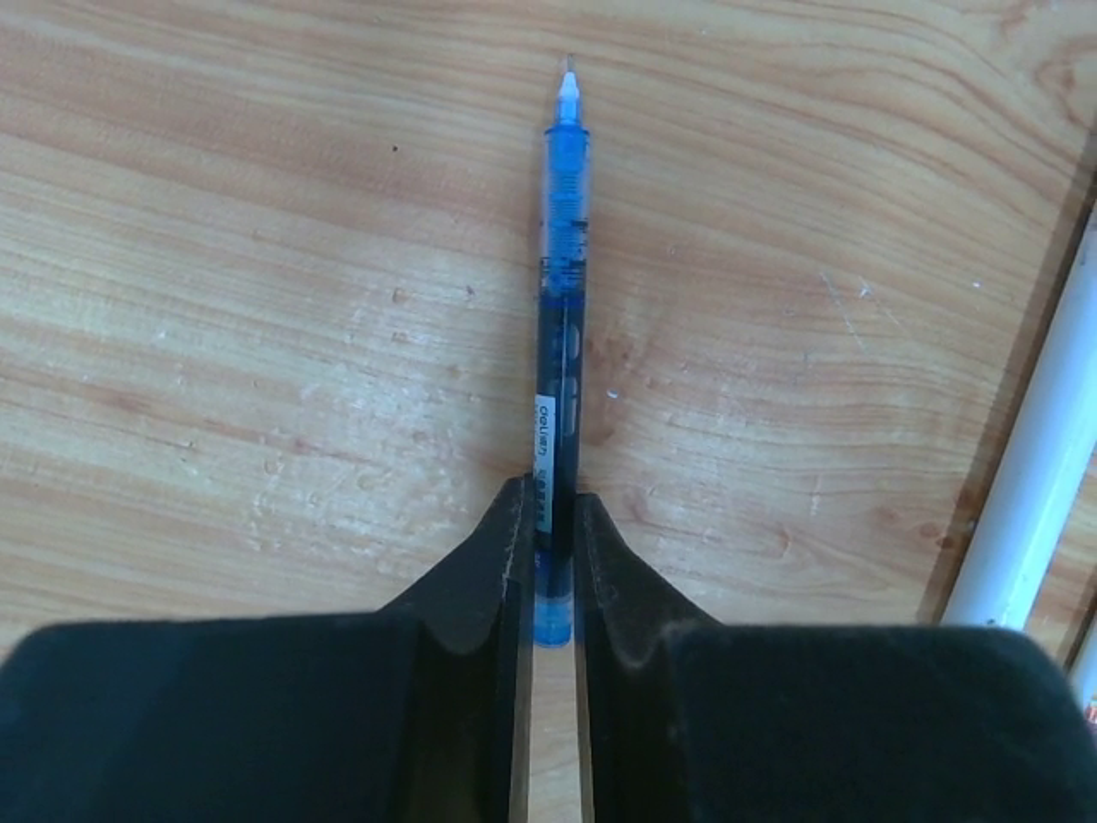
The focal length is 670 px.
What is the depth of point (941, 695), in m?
0.03
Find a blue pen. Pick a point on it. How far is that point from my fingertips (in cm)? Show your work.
Where the fingertips would meet: pixel (555, 501), depth ≈ 14.9 cm
Blue pen: pixel (566, 187), depth ≈ 13.1 cm
Forward = object depth - fingertip depth = 13.1 - 14.9 = -1.8 cm
Right of the fingertips ≈ 0.2 cm
Down from the fingertips ≈ -6.3 cm
Total distance = √(forward² + right² + down²) = √((-1.8)² + 0.2² + (-6.3)²) = 6.6 cm
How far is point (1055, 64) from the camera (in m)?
0.14
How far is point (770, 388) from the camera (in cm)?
15.0
